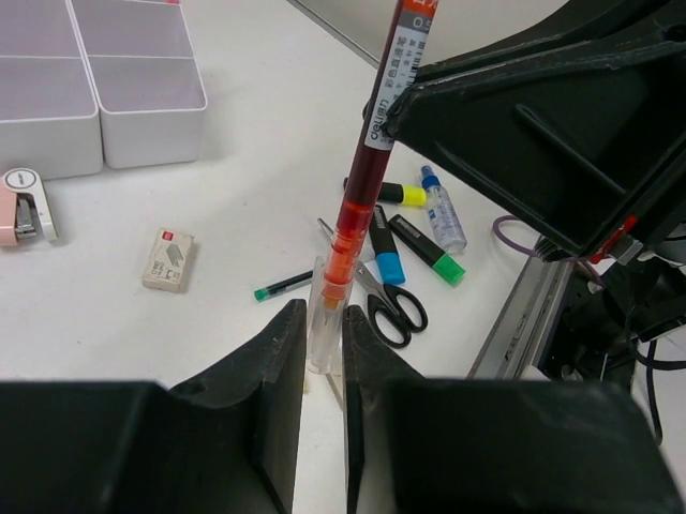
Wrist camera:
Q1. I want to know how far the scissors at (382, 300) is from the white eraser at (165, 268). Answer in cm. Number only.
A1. 20.4

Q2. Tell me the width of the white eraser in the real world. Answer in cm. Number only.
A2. 3.0

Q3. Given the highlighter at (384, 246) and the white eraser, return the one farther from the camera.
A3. highlighter

